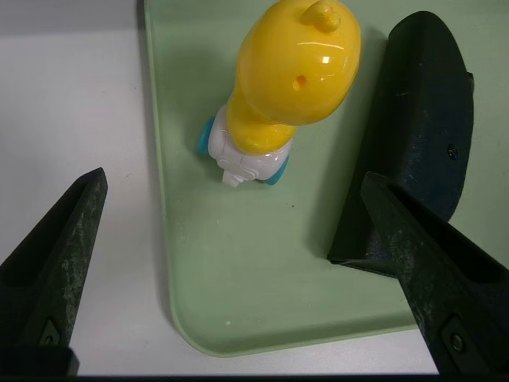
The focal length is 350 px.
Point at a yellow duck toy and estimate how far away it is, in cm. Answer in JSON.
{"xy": [300, 47], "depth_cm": 12.4}
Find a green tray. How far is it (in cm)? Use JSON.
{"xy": [263, 298], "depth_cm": 22.0}
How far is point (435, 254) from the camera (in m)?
0.080
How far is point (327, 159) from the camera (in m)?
0.241
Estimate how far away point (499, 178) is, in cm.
25.4
